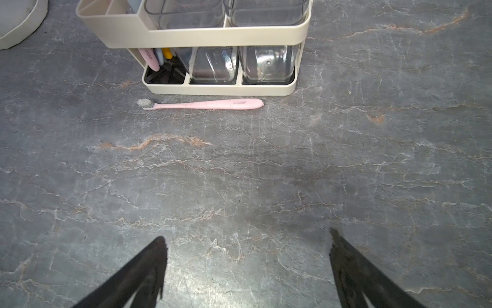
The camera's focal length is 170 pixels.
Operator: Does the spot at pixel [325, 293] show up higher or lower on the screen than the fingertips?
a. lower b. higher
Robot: a
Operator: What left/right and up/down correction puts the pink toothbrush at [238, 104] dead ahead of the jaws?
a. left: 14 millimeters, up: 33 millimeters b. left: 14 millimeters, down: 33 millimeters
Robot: a
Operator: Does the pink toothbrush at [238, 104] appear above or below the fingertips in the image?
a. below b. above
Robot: b
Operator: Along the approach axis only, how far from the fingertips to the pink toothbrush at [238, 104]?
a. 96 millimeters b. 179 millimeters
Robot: b
